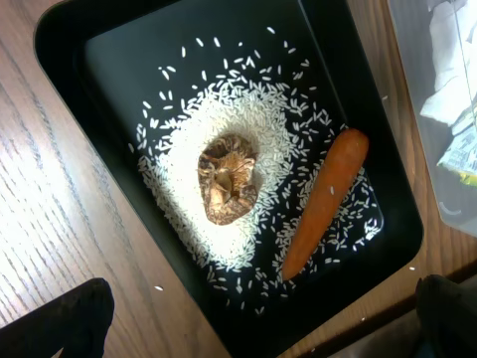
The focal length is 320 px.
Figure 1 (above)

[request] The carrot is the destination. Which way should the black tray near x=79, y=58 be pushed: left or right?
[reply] Right.
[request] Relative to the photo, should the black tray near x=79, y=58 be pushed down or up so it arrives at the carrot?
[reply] Down.
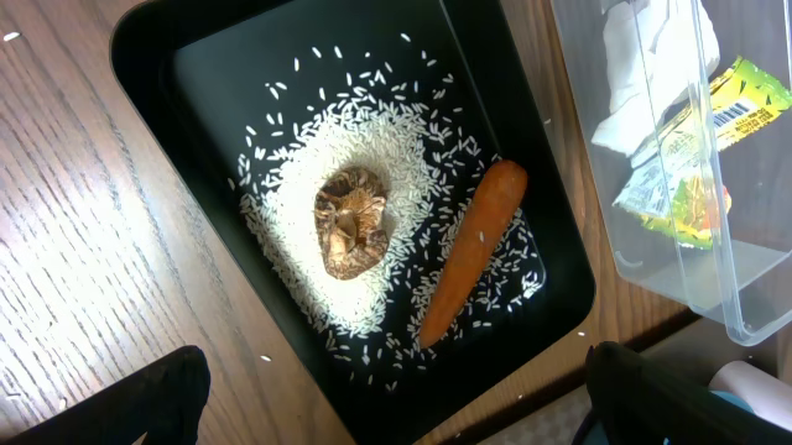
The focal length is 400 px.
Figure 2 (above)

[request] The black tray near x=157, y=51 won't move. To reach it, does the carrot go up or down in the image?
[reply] Up.
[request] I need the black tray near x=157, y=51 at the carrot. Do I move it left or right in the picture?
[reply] Right.
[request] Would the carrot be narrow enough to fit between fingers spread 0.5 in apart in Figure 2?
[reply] No.
